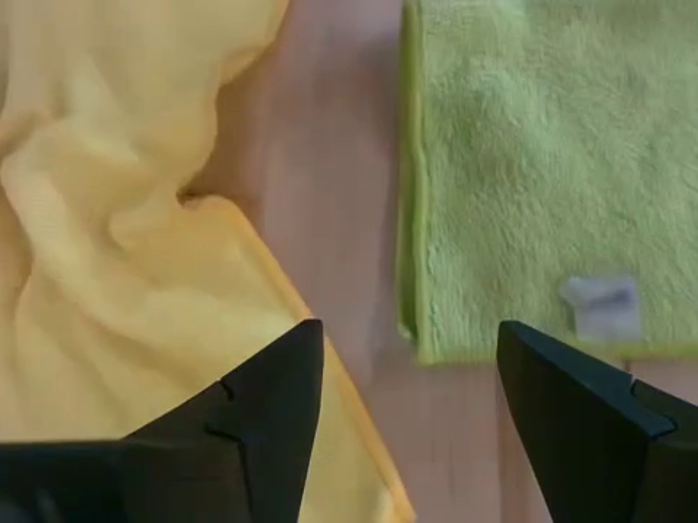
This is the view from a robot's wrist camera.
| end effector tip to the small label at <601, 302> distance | 9 centimeters |
